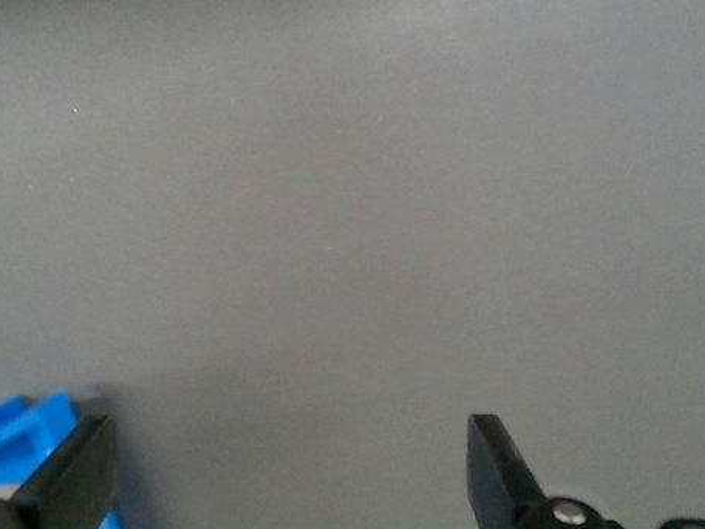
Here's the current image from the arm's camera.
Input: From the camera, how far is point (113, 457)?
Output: 6.1 in
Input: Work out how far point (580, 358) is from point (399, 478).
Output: 8.9 in
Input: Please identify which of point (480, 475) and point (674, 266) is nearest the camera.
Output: Point (480, 475)
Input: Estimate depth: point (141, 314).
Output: 24.0 in
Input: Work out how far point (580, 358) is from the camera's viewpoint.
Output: 24.9 in
